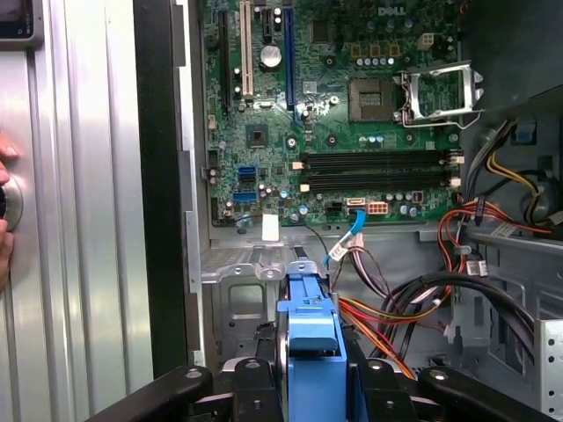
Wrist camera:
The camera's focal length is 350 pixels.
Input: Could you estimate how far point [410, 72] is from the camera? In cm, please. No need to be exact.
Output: Maybe 33 centimetres.
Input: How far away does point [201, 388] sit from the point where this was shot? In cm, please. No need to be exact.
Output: Close to 10 centimetres.
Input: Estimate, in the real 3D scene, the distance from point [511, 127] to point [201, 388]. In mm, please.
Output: ~357 millimetres
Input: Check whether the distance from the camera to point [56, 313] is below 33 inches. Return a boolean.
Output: True
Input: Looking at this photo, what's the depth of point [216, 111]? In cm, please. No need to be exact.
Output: It's 33 centimetres away.
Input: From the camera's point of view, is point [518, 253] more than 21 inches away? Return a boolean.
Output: False
